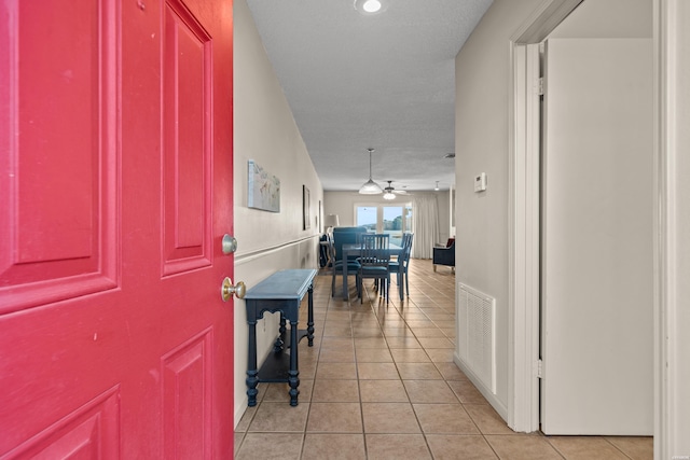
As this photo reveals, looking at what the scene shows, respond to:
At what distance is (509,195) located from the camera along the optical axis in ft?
5.64

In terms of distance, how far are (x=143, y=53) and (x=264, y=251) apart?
1842 mm

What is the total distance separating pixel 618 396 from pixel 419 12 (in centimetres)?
234

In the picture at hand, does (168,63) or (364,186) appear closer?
(168,63)

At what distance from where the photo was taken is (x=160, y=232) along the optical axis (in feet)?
2.18

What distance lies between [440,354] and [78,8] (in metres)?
2.88

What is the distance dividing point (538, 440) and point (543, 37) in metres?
2.00

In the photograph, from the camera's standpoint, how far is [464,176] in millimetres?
2365

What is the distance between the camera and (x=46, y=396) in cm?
43

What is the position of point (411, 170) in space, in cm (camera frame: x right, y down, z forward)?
(146, -131, 729)

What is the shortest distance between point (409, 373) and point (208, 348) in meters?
1.88

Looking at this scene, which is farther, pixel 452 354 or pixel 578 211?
pixel 452 354

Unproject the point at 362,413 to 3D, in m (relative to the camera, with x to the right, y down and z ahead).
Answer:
(0.10, 1.04, 1.88)

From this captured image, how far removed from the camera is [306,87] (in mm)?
3072

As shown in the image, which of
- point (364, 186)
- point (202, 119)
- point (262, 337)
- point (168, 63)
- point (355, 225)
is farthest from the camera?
point (355, 225)

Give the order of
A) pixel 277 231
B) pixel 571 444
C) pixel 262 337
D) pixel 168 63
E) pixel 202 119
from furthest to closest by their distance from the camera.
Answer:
pixel 277 231, pixel 262 337, pixel 571 444, pixel 202 119, pixel 168 63

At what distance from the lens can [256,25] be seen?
2119 millimetres

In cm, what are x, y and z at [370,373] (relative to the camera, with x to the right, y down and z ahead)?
(18, 104, 239)

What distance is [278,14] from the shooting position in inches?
78.7

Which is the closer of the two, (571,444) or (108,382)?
(108,382)

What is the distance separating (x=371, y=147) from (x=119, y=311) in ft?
16.4

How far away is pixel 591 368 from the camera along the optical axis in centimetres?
164

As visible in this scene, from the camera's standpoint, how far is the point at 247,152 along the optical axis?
1982 millimetres
